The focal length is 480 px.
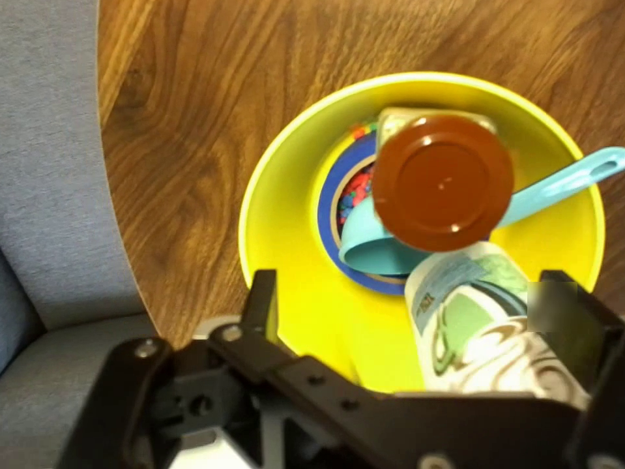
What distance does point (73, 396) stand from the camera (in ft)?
3.48

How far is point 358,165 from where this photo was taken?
0.25m

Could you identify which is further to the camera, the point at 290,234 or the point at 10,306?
the point at 10,306

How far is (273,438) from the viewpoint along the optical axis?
0.319ft

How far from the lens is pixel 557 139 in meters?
0.20

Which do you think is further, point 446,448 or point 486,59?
point 486,59

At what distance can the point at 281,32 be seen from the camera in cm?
26.6

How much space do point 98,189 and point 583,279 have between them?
1.00m

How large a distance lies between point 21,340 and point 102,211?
40.9 cm

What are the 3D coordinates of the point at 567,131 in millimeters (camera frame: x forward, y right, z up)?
(263, 140, 57)

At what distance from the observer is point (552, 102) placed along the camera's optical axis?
25.9 cm

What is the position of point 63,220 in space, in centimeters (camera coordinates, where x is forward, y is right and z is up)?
(107.2, -55.6, 3.1)

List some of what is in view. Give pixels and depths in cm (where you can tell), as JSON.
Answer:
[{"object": "turquoise scoop", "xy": [537, 199], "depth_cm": 20.1}, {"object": "yellow bowl", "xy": [289, 254], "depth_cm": 27.8}, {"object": "partly hidden blue ring", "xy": [327, 211]}, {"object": "patterned cup", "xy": [475, 327], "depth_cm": 17.3}, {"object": "bottle", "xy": [445, 182], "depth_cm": 17.2}]

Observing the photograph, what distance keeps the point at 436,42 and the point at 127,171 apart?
20.6cm

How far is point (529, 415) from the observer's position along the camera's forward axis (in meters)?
0.09

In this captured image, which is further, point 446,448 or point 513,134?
point 513,134

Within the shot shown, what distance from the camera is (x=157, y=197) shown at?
31.8 cm

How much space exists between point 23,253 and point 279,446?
48.21 inches
